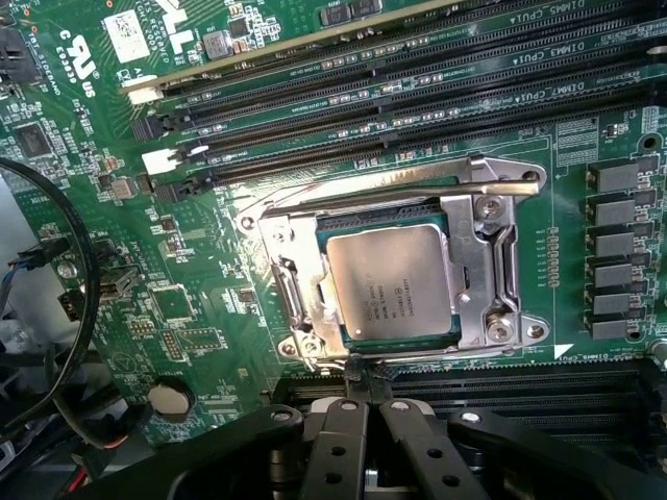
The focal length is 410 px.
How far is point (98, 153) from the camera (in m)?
0.148
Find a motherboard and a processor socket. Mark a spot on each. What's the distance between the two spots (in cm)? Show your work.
Motherboard: pixel (311, 184), depth ≈ 13.7 cm
Processor socket: pixel (388, 270), depth ≈ 13.8 cm
Offset in the image plane ≈ 3.8 cm
Depth offset = 13.8 − 13.7 = 0.1 cm
Distance = √(offset in the image plane² + depth offset²) = √(3.8² + 0.1²) = 3.8 cm
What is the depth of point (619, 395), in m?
0.146
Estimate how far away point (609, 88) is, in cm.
10.9
